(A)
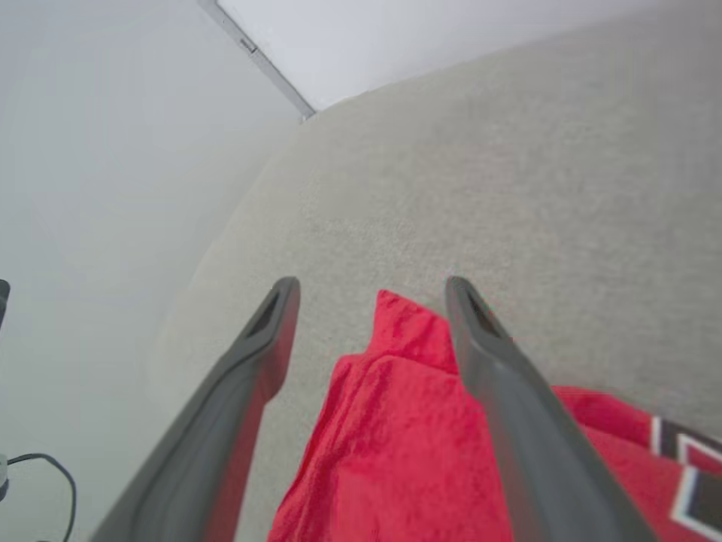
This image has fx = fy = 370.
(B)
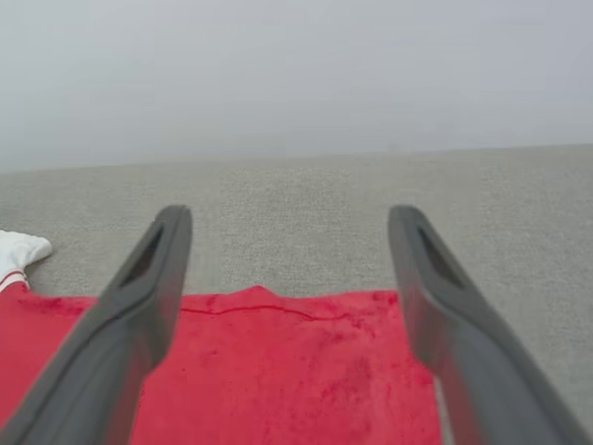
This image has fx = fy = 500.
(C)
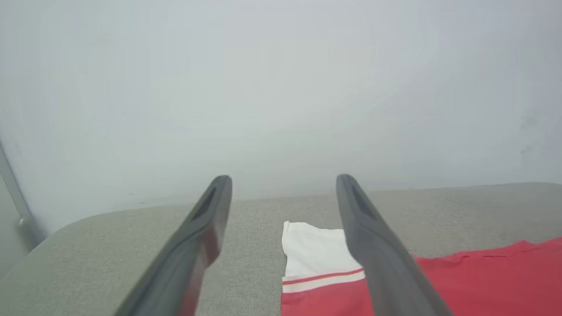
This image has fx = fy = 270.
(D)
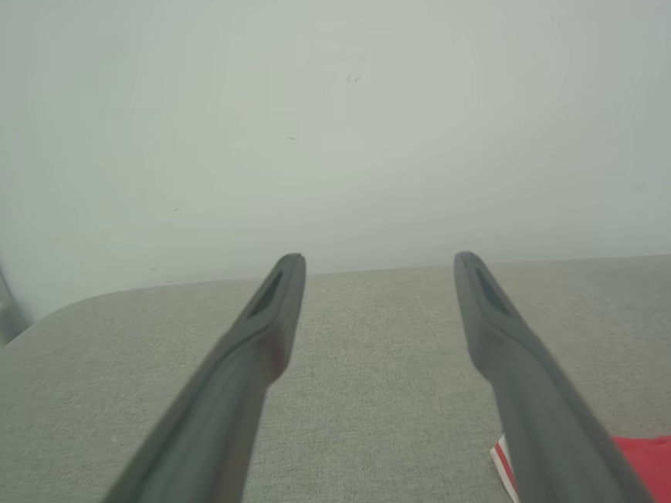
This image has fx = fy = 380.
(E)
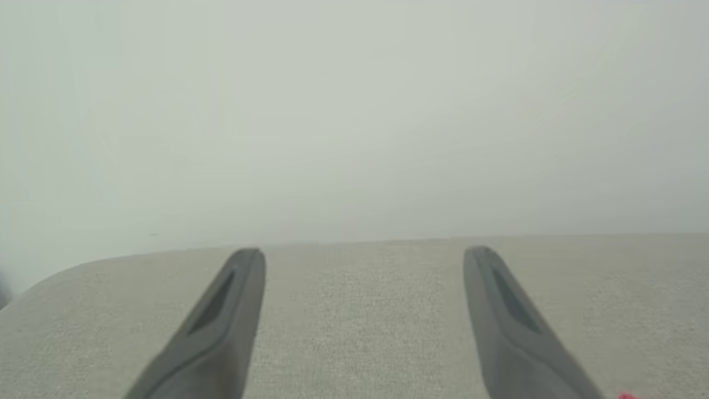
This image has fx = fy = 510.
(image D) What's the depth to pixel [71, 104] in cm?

Approx. 63.7 centimeters.

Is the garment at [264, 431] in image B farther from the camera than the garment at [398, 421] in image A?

Yep.

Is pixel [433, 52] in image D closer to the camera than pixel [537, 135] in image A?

Nope.

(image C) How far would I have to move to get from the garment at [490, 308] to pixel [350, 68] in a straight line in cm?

Approx. 52.1 centimeters.

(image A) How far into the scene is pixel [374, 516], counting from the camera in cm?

Approx. 18.2 centimeters.

